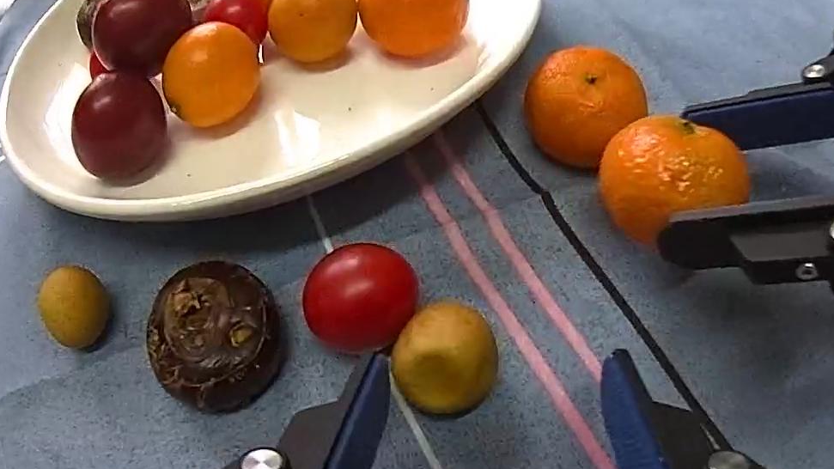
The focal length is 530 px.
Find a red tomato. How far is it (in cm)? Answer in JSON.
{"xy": [361, 296], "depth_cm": 12.7}
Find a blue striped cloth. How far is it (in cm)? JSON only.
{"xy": [800, 10], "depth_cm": 28.5}
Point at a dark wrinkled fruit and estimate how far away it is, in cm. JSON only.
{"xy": [215, 333], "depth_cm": 12.3}
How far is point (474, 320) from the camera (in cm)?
12.8
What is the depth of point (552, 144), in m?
0.177
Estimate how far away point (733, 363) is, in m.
0.146
